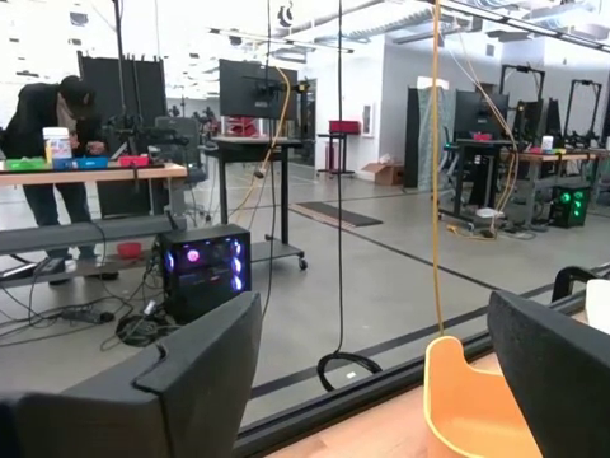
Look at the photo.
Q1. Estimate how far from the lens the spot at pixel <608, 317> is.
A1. 40.8 centimeters

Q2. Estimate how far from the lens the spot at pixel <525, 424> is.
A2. 33.0 centimeters

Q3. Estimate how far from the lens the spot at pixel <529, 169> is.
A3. 331.4 centimeters

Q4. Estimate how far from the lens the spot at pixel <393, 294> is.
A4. 239.1 centimeters

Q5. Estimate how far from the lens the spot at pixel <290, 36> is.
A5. 466.3 centimeters

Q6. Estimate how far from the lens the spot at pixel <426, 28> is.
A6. 482.5 centimeters

